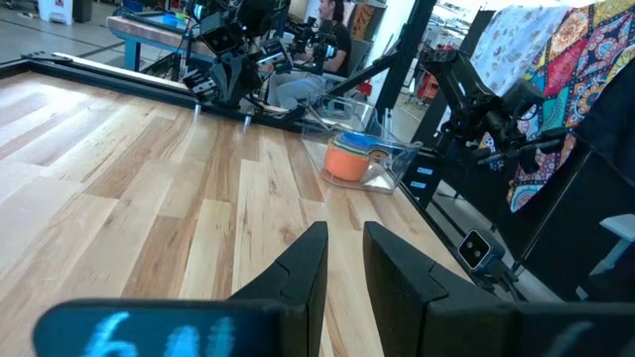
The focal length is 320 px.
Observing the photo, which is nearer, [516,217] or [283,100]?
[283,100]

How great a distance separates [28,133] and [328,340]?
46.6cm

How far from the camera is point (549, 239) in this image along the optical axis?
2.19 m

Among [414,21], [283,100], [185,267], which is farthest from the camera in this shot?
[283,100]

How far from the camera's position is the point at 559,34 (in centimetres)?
233.8

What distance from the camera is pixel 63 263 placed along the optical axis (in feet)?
0.88

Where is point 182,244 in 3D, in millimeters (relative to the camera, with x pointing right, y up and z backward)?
(-142, -65, -330)

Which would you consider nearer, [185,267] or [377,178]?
[185,267]

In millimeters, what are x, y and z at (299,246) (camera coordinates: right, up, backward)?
(-5, -17, -84)

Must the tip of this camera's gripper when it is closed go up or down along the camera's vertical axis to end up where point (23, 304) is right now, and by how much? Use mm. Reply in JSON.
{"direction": "down", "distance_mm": 70}

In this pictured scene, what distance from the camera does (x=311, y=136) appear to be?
2.432ft

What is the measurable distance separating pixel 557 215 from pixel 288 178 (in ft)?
7.66

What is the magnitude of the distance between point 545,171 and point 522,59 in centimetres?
103.4

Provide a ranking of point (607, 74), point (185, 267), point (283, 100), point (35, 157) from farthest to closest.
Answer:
point (607, 74), point (283, 100), point (35, 157), point (185, 267)

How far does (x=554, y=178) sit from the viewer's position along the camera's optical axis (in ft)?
7.27

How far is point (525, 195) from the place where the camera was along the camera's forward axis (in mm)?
2411

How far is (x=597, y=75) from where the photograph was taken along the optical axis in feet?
6.61

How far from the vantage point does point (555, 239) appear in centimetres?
215.4

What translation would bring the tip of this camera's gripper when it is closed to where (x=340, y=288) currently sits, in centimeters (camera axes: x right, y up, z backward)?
(1.3, -9.6, -23.6)

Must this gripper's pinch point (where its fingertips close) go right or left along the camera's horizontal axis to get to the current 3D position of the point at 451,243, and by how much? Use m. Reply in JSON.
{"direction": "right", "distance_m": 0.199}

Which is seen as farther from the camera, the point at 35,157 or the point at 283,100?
the point at 283,100

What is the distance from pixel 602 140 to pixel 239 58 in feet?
7.46

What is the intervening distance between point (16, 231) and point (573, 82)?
2.84 metres

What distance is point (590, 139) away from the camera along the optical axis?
6.404 feet

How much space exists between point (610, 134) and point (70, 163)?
8.150 ft

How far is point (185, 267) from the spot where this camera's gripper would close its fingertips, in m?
0.25

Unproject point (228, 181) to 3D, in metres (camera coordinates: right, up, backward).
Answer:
(-0.133, -0.001, -0.471)
